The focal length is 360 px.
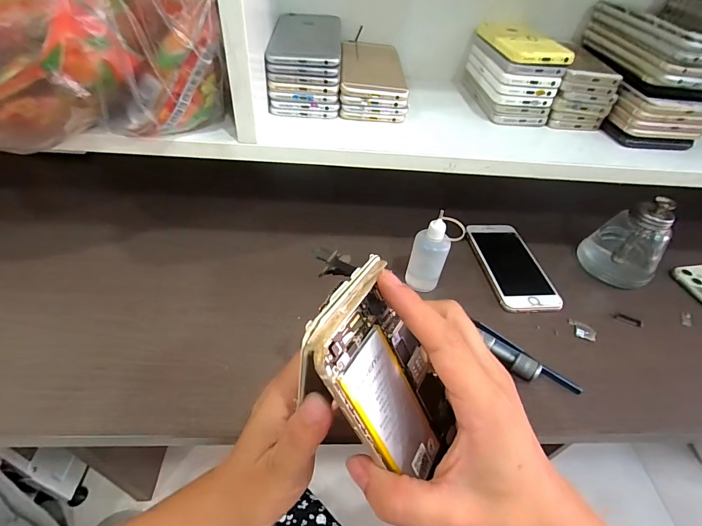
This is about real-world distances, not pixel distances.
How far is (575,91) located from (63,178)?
609 mm

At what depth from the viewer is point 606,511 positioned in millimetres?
1176

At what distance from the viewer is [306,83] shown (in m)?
0.33

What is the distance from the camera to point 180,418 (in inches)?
10.97

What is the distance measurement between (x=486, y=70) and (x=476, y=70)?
0.107 ft

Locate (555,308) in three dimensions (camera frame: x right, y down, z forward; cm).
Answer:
(21.2, 4.8, 37.7)

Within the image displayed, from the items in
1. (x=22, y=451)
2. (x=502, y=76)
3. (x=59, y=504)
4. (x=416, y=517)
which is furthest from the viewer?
(x=59, y=504)

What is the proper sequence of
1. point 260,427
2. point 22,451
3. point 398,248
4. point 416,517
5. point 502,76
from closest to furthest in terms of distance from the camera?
point 416,517, point 260,427, point 502,76, point 398,248, point 22,451

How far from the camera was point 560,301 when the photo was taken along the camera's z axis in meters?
0.38

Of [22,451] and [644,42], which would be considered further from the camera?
[22,451]

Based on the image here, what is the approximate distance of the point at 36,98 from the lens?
0.796ft

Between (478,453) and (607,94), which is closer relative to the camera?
(478,453)

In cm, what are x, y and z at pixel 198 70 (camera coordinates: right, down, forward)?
(-11.4, -14.4, 27.0)

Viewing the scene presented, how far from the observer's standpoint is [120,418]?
27.1 centimetres

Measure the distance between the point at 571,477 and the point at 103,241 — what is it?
5.146 ft

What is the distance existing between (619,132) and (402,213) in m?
0.25

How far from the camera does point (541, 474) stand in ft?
0.55

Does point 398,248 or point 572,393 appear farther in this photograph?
point 398,248

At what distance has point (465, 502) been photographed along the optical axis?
0.16 metres

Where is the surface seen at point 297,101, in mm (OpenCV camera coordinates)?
(-50, -151, 340)

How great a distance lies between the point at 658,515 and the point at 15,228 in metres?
1.59

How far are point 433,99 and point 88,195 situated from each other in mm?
467

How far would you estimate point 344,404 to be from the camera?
153mm
